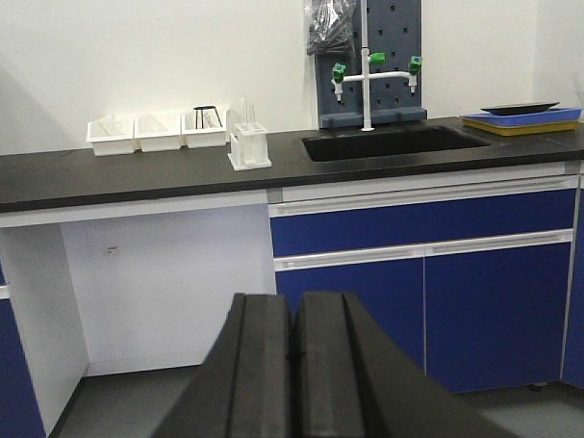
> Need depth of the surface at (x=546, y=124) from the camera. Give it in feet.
4.5 feet
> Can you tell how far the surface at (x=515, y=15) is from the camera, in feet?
5.8 feet
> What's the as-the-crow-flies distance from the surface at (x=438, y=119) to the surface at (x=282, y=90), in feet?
2.0 feet
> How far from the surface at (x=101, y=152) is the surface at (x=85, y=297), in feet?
1.6 feet
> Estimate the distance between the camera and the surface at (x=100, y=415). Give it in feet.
5.0 feet
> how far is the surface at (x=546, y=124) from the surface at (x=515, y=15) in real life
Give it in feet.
2.1 feet
